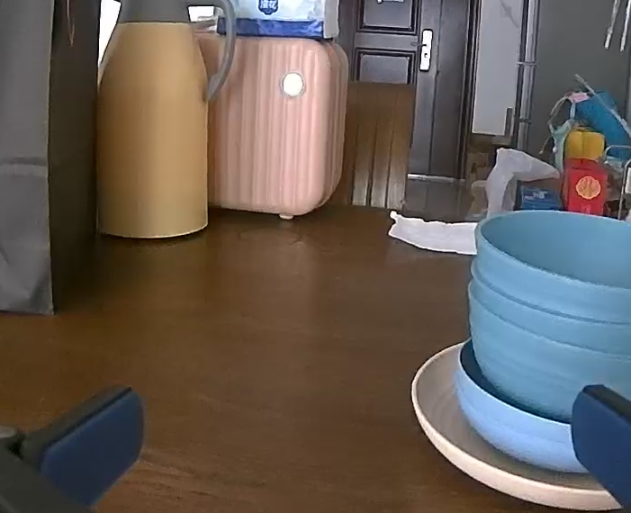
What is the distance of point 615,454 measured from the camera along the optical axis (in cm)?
11.4

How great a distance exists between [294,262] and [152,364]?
268 millimetres

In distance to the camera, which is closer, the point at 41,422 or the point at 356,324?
the point at 41,422

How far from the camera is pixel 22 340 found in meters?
0.499

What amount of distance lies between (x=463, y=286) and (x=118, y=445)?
0.580 meters

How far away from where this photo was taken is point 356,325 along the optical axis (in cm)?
57.3

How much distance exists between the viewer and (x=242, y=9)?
0.798 metres

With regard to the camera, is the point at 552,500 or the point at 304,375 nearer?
the point at 552,500

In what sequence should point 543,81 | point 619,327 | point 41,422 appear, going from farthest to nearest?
point 543,81
point 41,422
point 619,327

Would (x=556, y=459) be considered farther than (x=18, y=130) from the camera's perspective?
No

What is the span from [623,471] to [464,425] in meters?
0.299

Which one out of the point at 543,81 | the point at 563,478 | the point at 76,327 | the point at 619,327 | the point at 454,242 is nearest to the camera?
the point at 619,327

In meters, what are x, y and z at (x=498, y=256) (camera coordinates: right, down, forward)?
(0.094, 0.000, 0.340)

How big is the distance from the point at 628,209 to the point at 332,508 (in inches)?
85.64

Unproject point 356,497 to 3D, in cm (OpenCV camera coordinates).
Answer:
(2.1, 13.1, 34.9)

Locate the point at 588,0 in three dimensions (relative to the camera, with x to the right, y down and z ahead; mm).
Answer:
(1360, -1283, 3006)

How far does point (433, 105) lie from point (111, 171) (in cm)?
461.9

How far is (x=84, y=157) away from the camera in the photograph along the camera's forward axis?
2.205 ft

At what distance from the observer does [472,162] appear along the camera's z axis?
5027 millimetres

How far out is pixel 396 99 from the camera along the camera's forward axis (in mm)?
1112

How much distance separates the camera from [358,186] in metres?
1.123

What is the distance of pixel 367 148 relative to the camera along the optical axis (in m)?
1.118

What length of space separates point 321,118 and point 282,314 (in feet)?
1.104
